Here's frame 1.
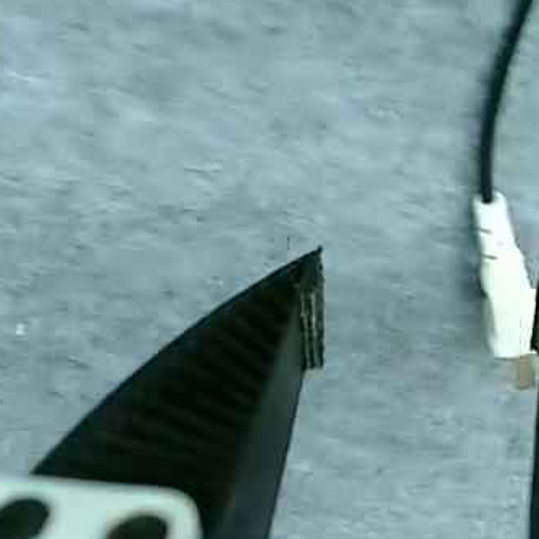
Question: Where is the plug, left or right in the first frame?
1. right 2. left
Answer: 1

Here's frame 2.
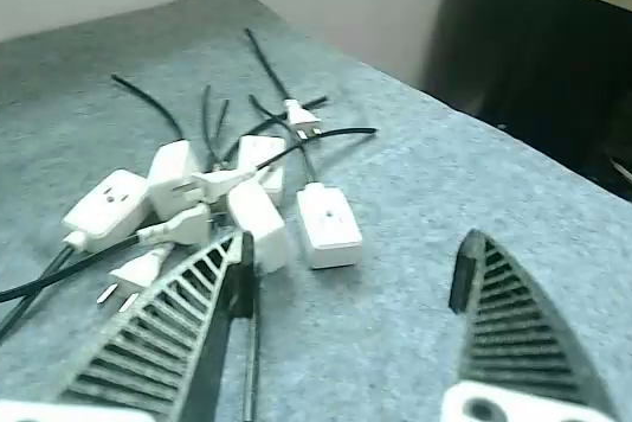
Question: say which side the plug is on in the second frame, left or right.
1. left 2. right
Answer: 1

